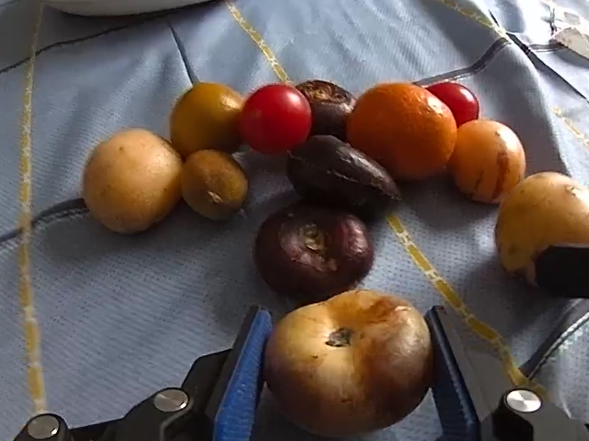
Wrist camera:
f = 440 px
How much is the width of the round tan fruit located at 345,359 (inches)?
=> About 1.7 inches.
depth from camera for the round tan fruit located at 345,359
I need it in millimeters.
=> About 101 millimeters.
